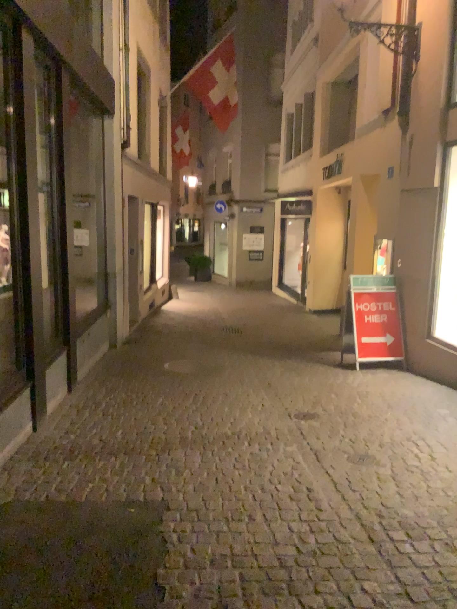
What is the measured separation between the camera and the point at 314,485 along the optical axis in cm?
324

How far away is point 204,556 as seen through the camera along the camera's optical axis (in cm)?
243

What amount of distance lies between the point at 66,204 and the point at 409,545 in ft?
13.0

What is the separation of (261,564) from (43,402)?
256 centimetres

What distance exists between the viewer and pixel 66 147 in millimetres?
4848

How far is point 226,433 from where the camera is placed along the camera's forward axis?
4090 mm

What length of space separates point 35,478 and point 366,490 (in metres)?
2.07

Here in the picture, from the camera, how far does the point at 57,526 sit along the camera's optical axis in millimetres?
2654

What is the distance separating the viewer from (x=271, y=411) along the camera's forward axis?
4637 millimetres

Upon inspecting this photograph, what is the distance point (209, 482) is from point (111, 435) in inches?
41.7

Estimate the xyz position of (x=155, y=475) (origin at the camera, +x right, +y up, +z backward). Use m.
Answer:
(-0.47, -1.14, -3.27)

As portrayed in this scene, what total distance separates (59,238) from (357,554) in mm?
3632

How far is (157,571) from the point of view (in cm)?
232

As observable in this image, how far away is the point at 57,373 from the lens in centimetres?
472

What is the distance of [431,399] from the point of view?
4.91 m

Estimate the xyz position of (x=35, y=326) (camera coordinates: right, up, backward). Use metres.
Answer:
(-1.52, -0.22, -4.03)

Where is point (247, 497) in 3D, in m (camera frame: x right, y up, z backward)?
(0.12, -1.19, -3.04)
